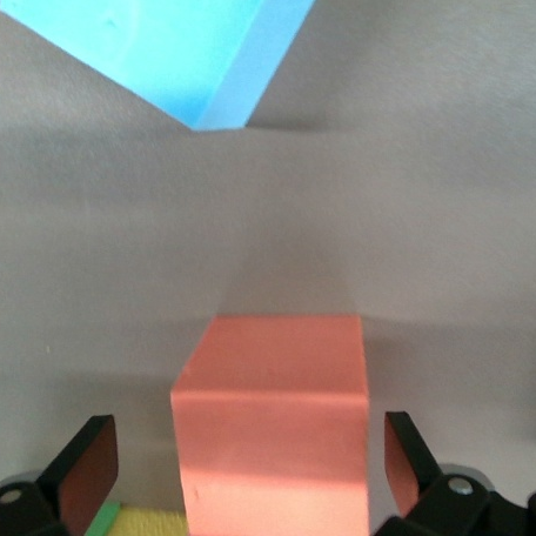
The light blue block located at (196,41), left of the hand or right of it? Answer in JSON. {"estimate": "left"}
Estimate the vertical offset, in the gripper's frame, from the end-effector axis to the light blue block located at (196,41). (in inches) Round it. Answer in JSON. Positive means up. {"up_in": 5}
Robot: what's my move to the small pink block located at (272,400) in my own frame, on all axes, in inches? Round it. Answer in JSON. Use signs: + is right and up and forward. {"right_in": 0, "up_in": 1, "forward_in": -1}
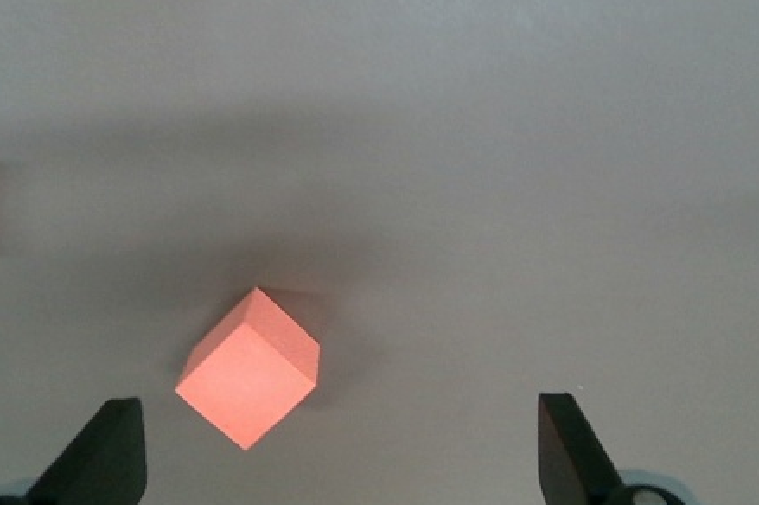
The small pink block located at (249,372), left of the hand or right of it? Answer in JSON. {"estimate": "left"}
